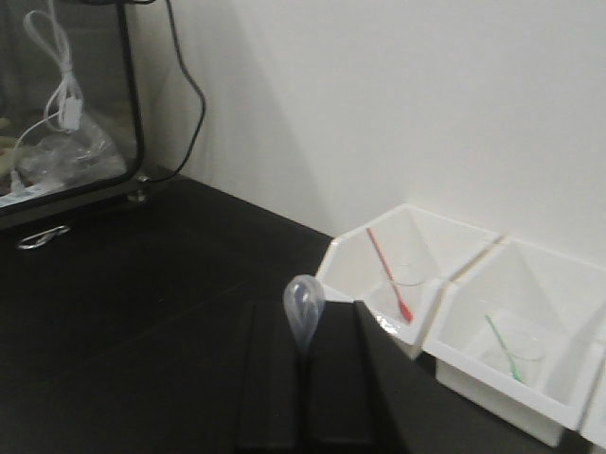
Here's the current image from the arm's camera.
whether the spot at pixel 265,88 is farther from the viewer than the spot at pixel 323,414 Yes
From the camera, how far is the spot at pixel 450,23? 611 mm
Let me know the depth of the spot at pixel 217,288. 705 mm
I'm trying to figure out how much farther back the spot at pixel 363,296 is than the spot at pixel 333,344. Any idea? 556 mm
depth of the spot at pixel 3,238 835 mm
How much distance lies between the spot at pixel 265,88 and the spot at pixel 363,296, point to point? 444 mm
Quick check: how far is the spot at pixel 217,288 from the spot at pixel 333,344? 632 mm
